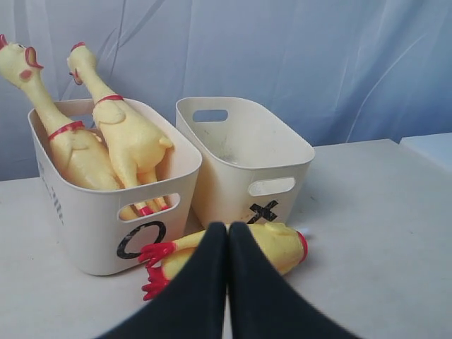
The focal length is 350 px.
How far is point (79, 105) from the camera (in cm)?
54.8
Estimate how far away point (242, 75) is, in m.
0.830
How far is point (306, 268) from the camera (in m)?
0.523
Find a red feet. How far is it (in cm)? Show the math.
Position in the image: (154, 252)
Edge pixels: (139, 261), (168, 242)
Size in pixels = sqrt((168 - 139)^2 + (261 - 242)^2) = 35 px
Real size: about 4.1 cm
Depth = focal length * real size / size in pixels = 350 * 4.1 / 35 = 41.0 cm
